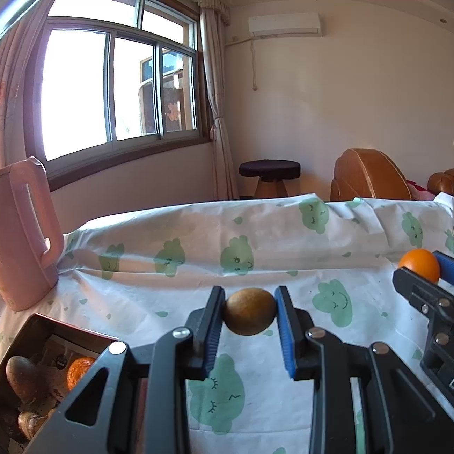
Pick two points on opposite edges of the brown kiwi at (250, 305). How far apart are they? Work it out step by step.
Actual span ~ 2.6 cm
Opposite edges: (250, 287), (250, 336)
Span in pixels = 336 - 287 = 49 px
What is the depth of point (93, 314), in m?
0.196
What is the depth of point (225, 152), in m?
2.111
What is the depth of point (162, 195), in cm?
152.1
